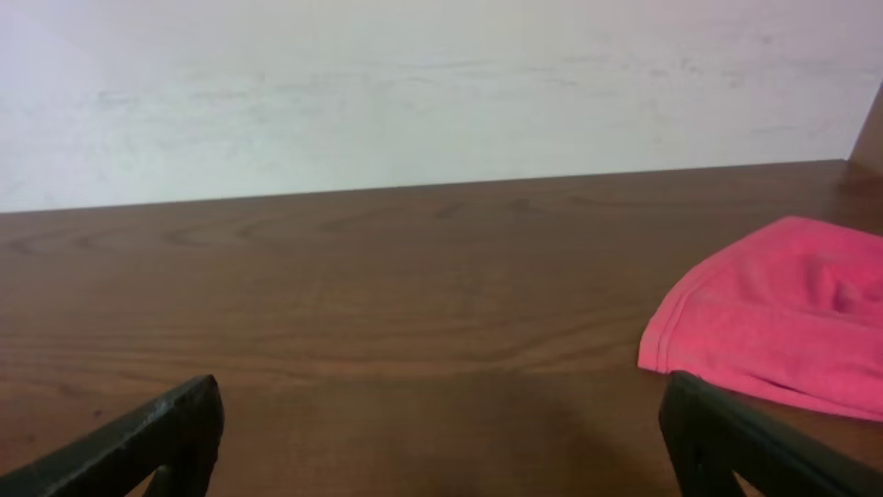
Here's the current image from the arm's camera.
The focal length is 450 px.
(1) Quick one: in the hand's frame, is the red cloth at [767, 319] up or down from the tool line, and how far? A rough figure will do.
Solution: The gripper should go 12 centimeters down.
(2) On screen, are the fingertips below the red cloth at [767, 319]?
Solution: Yep.
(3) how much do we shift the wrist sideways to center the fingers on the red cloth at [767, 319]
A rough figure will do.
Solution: Approximately 25 centimeters to the right.
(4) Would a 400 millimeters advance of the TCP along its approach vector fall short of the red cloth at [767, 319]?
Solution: nope
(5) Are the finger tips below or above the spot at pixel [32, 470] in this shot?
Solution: In the shot, the finger tips are above the spot at pixel [32, 470].
